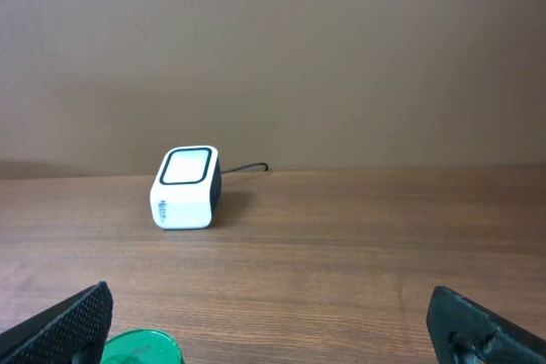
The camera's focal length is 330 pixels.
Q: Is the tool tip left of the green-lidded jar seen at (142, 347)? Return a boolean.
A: False
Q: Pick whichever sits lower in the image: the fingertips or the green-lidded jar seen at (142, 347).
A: The green-lidded jar seen at (142, 347)
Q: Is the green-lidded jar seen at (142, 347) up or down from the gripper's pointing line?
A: Down
